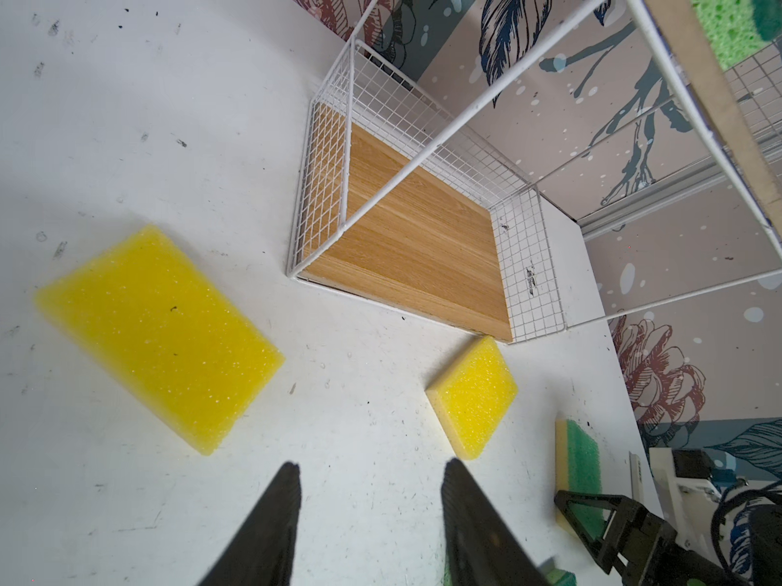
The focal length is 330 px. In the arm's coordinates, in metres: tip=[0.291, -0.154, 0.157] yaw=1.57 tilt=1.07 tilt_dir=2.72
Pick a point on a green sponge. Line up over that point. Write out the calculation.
Green sponge: at (742, 25)
Where the gripper would land: (221, 469)
Gap right in the picture ≈ 0.102 m
Gap up in the picture ≈ 0.149 m
Picture right, in the arm's axes = (cos(yaw), sin(yaw)) = (cos(1.57), sin(1.57)) = (0.001, 1.000)
Picture up, in the arm's axes = (-sin(yaw), cos(yaw)) = (-1.000, 0.001)
Move = gap right × picture right + gap up × picture up = 0.102 × (0.001, 1.000) + 0.149 × (-1.000, 0.001) = (-0.149, 0.102) m
Goal = tip + move = (0.291, -0.154) + (-0.149, 0.102) = (0.142, -0.052) m
Length of the move = √((-0.149)² + 0.102²) = 0.181 m
Lined up to begin with (within 0.02 m)? 0.181 ≥ 0.02, so no
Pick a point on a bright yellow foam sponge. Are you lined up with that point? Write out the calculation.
Bright yellow foam sponge: at (139, 308)
Where the gripper would land: (221, 469)
Gap right in the picture ≈ -0.063 m
Gap up in the picture ≈ 0.075 m
Picture right, in the arm's axes = (cos(yaw), sin(yaw)) = (cos(1.57), sin(1.57)) = (0.001, 1.000)
Picture up, in the arm's axes = (-sin(yaw), cos(yaw)) = (-1.000, 0.001)
Move = gap right × picture right + gap up × picture up = -0.063 × (0.001, 1.000) + 0.075 × (-1.000, 0.001) = (-0.075, -0.063) m
Goal = tip + move = (0.291, -0.154) + (-0.075, -0.063) = (0.216, -0.217) m
Length of the move = √((-0.075)² + (-0.063)²) = 0.098 m
Lined up (within 0.02 m)? 0.098 ≥ 0.02, so no
